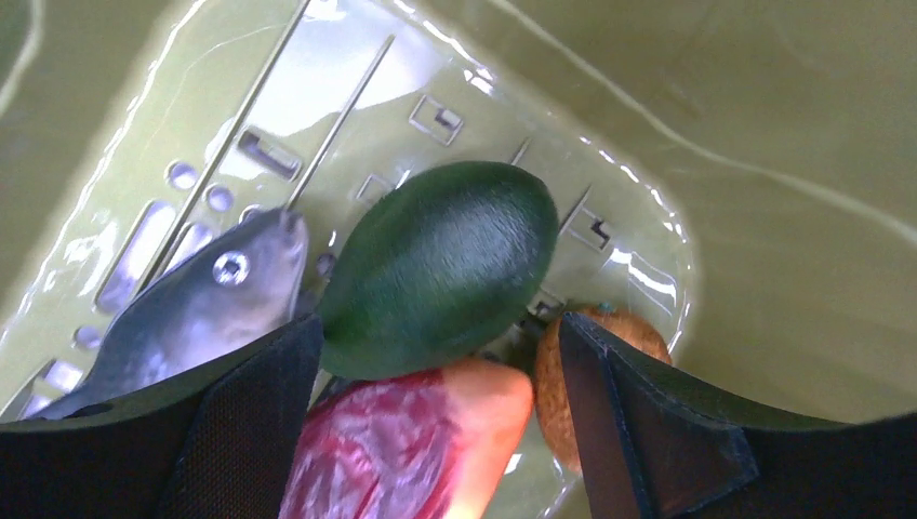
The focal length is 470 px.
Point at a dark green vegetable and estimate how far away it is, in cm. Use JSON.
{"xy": [440, 269], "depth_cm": 14.0}
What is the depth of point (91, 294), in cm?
18.3
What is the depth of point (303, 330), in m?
0.129
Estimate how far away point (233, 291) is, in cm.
14.5
